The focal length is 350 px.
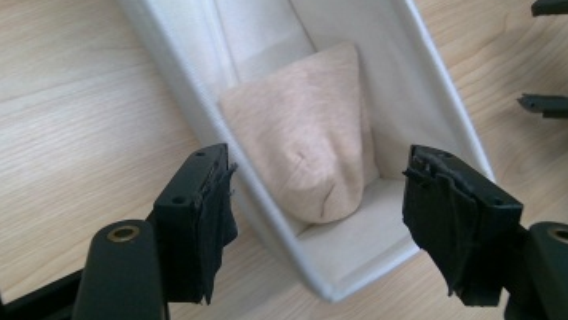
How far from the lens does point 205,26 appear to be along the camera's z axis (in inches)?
8.69

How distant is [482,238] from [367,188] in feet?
0.56

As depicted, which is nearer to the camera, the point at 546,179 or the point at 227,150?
the point at 227,150

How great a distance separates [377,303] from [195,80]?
0.713 feet

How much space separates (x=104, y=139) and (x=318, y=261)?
14.6cm

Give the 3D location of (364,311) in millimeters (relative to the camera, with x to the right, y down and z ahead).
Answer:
(60, 114, 257)

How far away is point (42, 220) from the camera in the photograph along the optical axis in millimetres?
198

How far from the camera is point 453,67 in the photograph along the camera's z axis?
0.29 metres

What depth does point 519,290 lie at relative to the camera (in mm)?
70

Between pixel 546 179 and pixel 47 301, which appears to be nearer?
pixel 47 301

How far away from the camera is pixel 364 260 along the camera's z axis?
0.547 feet

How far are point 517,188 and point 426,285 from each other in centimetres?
12.6

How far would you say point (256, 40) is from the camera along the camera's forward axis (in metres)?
0.23

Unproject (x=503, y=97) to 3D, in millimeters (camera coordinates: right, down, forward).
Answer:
(194, -55, 306)

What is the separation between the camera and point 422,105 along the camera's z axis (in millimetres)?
182

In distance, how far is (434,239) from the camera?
91mm
